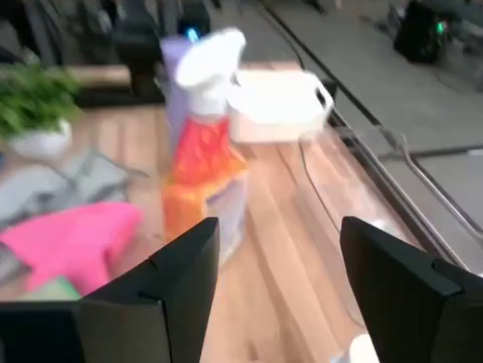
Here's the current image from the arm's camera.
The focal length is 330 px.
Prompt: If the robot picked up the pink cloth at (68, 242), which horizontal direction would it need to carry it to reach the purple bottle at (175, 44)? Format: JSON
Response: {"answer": "right"}

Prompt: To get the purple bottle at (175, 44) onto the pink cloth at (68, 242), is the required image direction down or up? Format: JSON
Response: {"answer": "down"}

